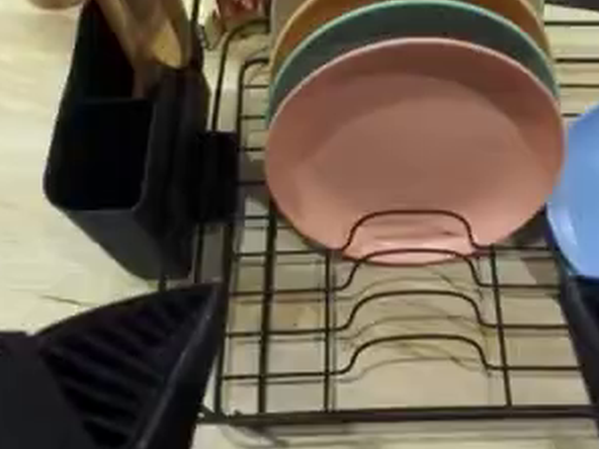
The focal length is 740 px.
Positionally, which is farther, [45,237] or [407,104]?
[45,237]

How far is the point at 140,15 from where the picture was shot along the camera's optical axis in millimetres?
341

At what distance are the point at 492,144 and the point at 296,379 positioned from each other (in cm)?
18.8

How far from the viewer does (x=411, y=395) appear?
45.5 centimetres

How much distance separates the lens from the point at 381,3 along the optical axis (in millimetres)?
379

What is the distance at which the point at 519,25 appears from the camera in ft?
1.34

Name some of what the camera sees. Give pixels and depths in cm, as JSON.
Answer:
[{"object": "rack", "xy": [539, 324], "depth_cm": 46.9}]

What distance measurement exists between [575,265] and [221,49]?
1.045 feet

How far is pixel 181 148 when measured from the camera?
17.13 inches

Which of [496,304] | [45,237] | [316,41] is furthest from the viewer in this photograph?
[45,237]

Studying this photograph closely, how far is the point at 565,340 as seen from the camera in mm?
462

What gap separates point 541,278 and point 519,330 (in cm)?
4.2

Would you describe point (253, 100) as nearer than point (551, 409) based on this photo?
No

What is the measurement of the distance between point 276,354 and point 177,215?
11.2 cm

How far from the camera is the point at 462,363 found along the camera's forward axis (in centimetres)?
46.2

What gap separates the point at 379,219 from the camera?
476mm

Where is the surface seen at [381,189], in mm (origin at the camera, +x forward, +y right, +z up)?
(461, 52, 22)

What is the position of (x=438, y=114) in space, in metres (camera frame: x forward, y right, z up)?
(0.421, 0.080, 0.064)
